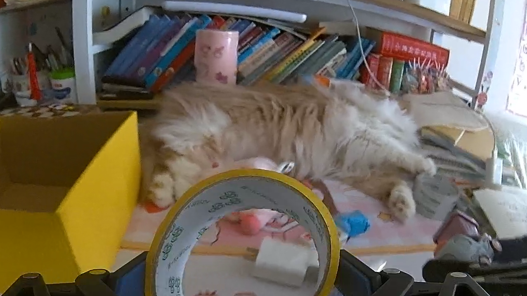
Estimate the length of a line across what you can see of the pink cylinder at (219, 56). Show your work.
Real size ≈ 8.4 cm
Endpoints: (194, 56), (237, 57)
Apparent size = sqrt((237 - 194)^2 + (57 - 56)^2) = 43 px
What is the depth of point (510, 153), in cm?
70.1
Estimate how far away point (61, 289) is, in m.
0.080
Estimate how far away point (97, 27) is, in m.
0.586
